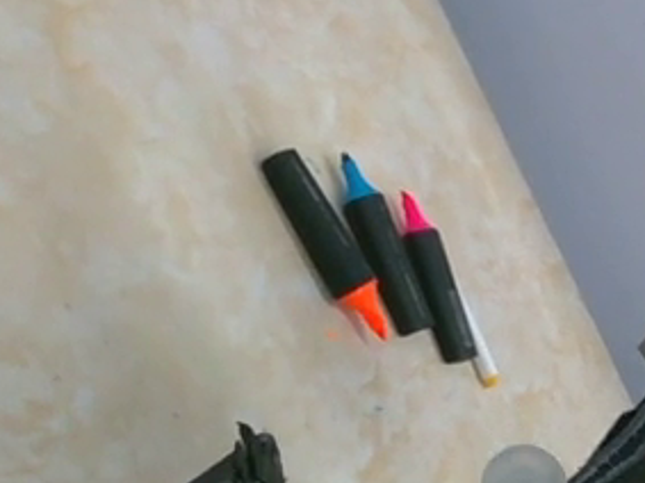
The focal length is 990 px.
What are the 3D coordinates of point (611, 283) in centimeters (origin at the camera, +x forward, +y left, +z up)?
(75.7, -22.9, -3.3)

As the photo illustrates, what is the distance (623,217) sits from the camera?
29.34 inches

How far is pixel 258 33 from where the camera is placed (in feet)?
1.74

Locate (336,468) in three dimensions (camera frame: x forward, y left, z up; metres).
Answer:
(0.419, -0.006, -0.097)

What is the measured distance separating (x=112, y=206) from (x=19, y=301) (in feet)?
0.21

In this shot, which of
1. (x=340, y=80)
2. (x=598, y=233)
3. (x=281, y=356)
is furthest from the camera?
(x=598, y=233)

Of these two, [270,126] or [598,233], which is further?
[598,233]

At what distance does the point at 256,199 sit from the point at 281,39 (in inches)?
4.68

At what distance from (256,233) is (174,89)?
2.82 inches

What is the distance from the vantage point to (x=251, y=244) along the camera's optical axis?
445 millimetres

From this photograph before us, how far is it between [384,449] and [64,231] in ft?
0.56

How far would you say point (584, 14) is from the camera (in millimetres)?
746

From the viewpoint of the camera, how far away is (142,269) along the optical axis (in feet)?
1.28

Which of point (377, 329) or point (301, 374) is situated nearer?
point (301, 374)

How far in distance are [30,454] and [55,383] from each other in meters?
0.03

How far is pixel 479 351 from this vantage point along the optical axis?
1.782ft

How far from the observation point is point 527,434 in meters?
0.56

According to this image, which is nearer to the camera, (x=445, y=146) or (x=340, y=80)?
(x=340, y=80)

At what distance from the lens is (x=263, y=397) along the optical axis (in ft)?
1.33

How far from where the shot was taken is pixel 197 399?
378mm

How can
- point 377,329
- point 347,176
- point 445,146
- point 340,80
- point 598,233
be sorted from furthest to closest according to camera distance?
point 598,233 > point 445,146 > point 340,80 > point 347,176 > point 377,329

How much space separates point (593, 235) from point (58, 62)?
476mm

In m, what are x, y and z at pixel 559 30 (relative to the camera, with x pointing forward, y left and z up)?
(0.758, -0.184, 0.163)
